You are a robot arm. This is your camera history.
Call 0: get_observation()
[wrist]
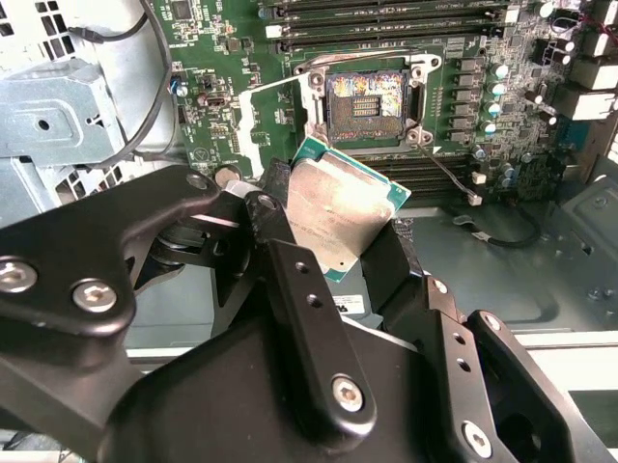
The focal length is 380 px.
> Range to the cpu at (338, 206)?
14.5 centimeters
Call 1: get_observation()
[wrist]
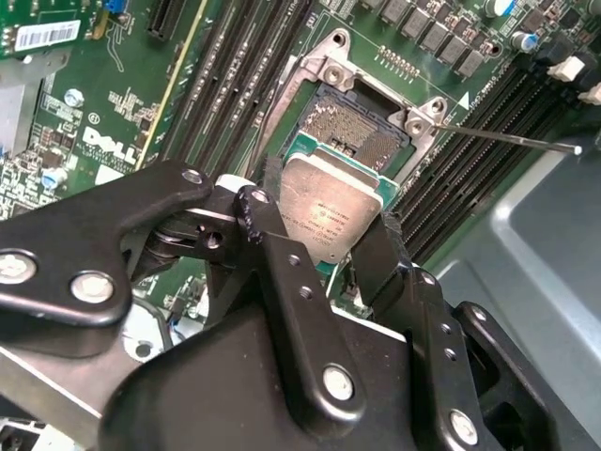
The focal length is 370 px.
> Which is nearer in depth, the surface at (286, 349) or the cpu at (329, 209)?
the surface at (286, 349)
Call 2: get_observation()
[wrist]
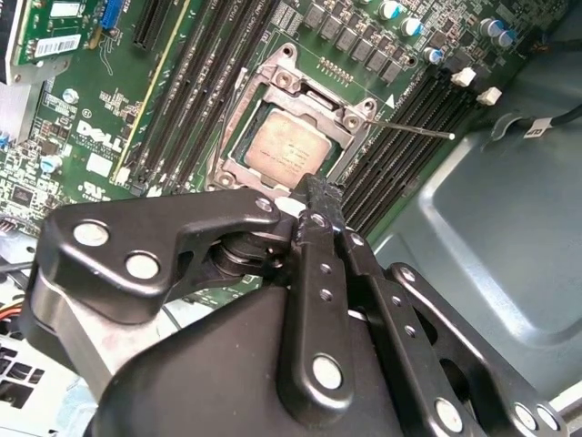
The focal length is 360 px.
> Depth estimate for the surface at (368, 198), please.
24.1 centimeters
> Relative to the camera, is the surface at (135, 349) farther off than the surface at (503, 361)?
no
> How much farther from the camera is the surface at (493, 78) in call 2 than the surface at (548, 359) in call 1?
6.3 centimeters
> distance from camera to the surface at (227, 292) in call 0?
11.0 centimeters
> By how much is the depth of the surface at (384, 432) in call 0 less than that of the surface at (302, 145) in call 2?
14.7 centimeters
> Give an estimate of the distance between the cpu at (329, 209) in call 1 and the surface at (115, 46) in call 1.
11.7 centimeters
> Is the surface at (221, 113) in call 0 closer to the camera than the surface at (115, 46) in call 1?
no
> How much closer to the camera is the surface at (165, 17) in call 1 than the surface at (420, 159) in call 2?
8.0 centimeters
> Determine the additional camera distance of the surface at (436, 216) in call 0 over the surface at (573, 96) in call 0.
7.3 centimeters
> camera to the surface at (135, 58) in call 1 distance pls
16.3 centimeters
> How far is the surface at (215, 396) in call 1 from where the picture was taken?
5.7 centimeters
